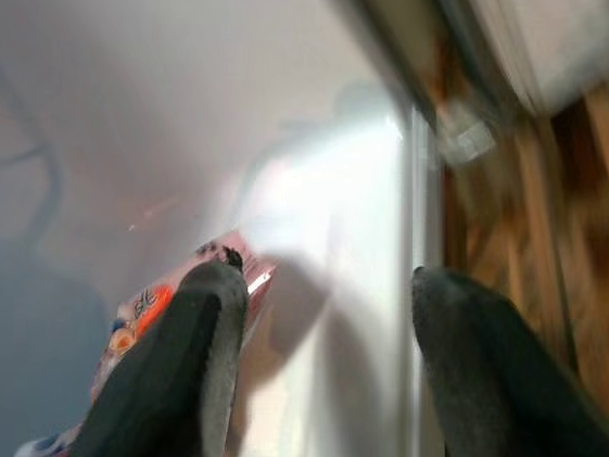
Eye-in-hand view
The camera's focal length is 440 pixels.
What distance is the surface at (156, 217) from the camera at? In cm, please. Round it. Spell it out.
twenty-five centimetres
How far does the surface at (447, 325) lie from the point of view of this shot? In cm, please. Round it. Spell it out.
eight centimetres
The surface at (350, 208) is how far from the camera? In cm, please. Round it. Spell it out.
seventeen centimetres
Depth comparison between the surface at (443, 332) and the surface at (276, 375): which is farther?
the surface at (276, 375)
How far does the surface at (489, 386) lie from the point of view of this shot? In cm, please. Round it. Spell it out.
seven centimetres
